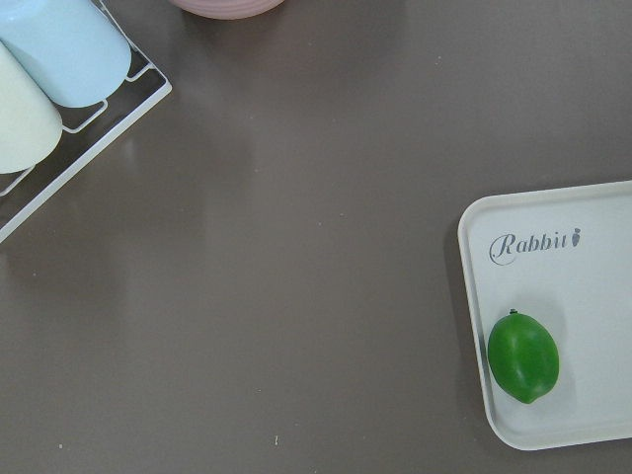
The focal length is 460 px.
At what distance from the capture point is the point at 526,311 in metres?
0.413

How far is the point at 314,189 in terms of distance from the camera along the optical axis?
430 mm

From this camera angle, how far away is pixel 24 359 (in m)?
0.407

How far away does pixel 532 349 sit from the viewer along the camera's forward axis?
0.366 m

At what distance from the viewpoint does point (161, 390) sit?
40.3 cm

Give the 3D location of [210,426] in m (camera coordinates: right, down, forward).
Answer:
(-0.092, 0.162, 0.399)

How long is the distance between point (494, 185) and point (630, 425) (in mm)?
241

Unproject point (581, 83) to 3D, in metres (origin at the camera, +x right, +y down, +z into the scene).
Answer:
(0.258, -0.152, 0.446)

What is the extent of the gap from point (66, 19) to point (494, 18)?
15.05 inches

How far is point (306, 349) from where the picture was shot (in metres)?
0.409

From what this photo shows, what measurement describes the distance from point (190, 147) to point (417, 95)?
0.733ft

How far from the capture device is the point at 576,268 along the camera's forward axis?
0.418 meters

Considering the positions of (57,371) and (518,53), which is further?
(518,53)

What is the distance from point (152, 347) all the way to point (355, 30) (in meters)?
0.358

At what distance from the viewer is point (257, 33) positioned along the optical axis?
453 millimetres

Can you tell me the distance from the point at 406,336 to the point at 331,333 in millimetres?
67

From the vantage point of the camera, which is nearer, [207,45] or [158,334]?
[158,334]

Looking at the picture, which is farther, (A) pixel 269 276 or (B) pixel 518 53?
(B) pixel 518 53

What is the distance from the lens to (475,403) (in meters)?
0.402

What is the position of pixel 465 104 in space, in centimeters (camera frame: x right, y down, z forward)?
(14.4, -13.1, 44.3)

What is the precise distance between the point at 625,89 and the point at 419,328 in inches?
12.21
